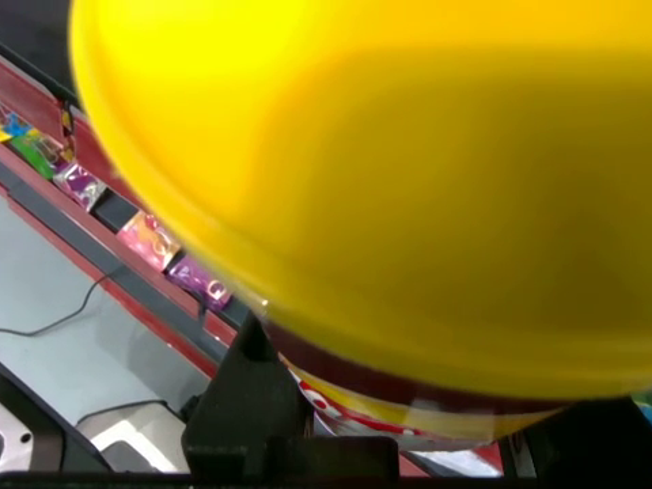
1. Depth to the surface at <158, 371>, please. A rough figure will do. Don't use digits.
One thousand one hundred forty-three millimetres.
2. Depth to the surface at <6, 311>, please. A rough figure will do. Don't use digits.
One thousand two hundred twenty-seven millimetres.
3. Depth to the surface at <53, 224>, please. A rough figure will do. Don't use digits.
One thousand two hundred sixty-nine millimetres.
4. Depth to the surface at <184, 390>, please. A rough figure will do. Don't use digits.
One thousand one hundred twelve millimetres.
5. Depth to the surface at <133, 386>, please. A rough figure will do. Don't use digits.
One thousand one hundred thirty-nine millimetres.
6. Depth to the surface at <112, 336>, please. A rough figure will do. Don't use digits.
One thousand one hundred eighty-seven millimetres.
7. Estimate depth: the surface at <122, 319>. A rough figure will do. Don't use digits.
One thousand one hundred ninety-six millimetres.
8. Estimate the true distance between the surface at <122, 319> and the surface at <112, 336>. A rough figure will do. Don't use digits.
Forty-seven millimetres.
